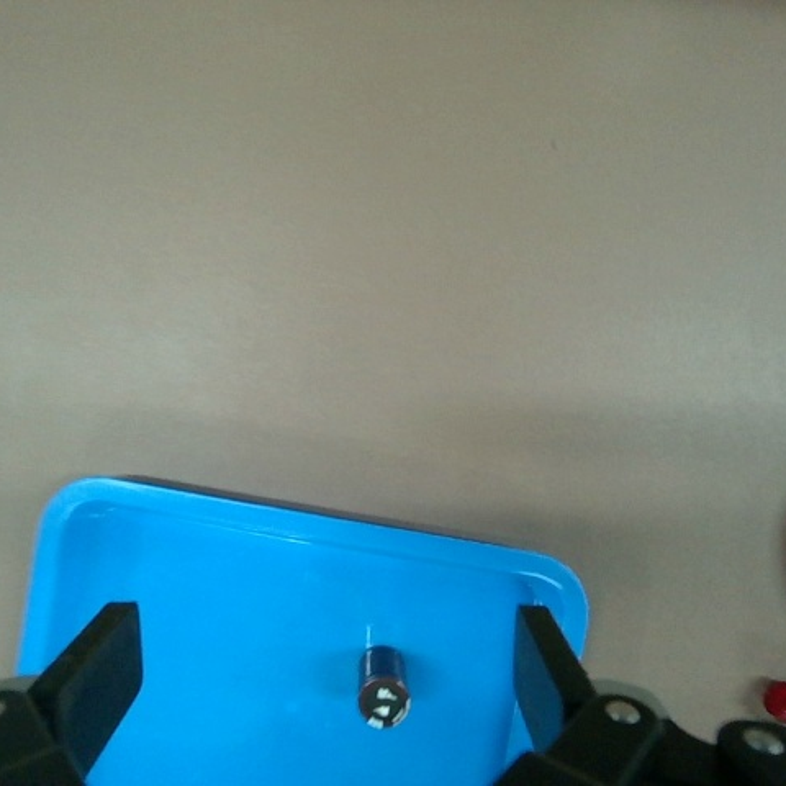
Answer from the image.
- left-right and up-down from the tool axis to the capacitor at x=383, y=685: Right: 2.0 centimetres; down: 11.7 centimetres.
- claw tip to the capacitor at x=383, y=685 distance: 22.1 centimetres.
